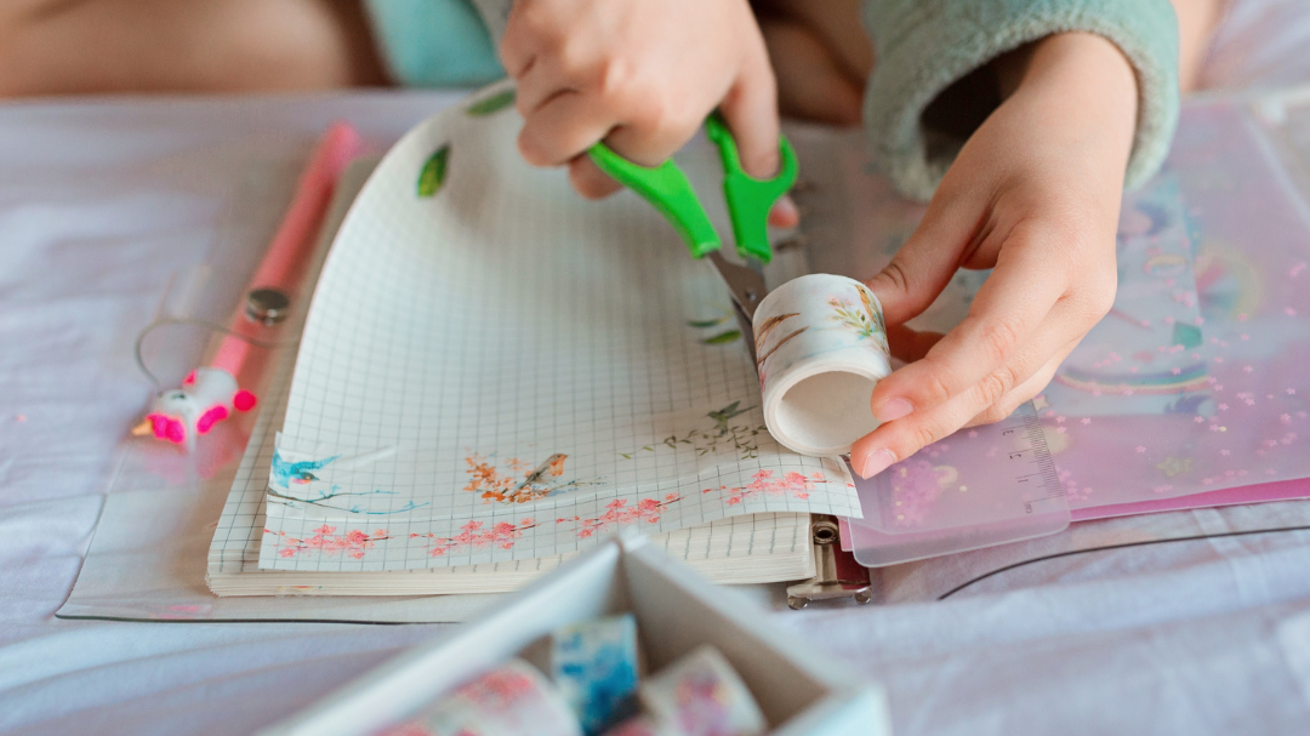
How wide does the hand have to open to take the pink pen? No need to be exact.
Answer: 1cm
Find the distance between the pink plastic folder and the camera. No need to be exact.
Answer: 36cm
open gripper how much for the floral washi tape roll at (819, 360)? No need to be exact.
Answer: 3cm
